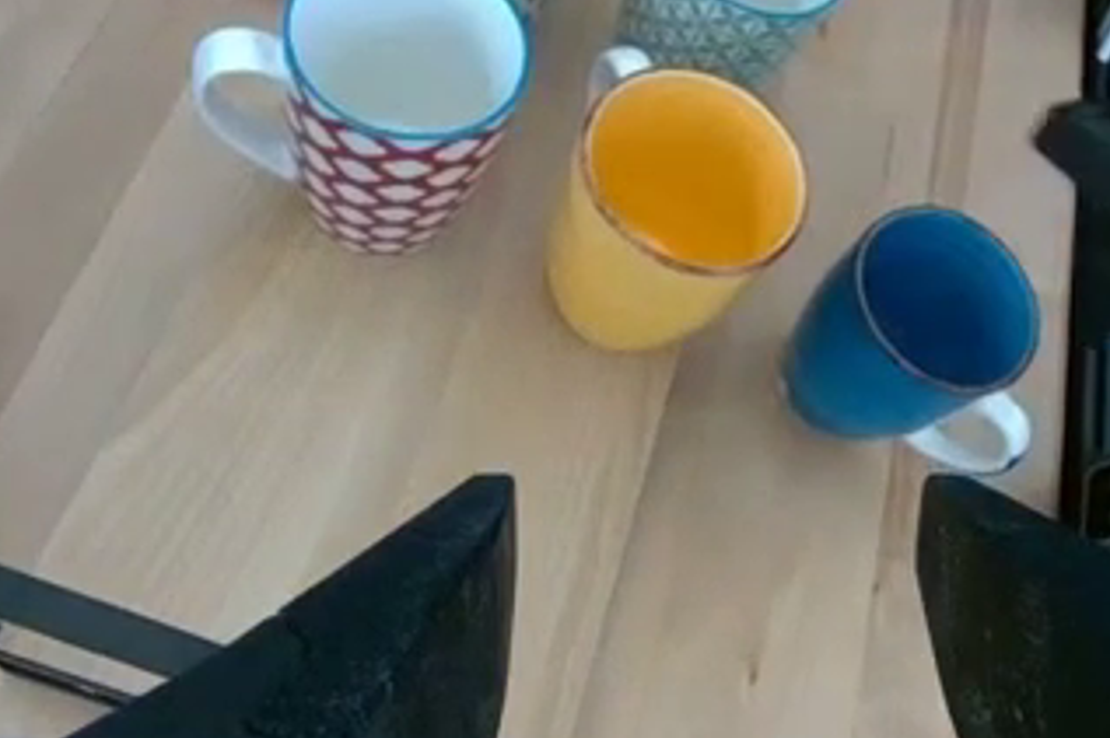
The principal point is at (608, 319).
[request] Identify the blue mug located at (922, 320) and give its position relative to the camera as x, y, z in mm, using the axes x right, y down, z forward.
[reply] (131, 0, 472)
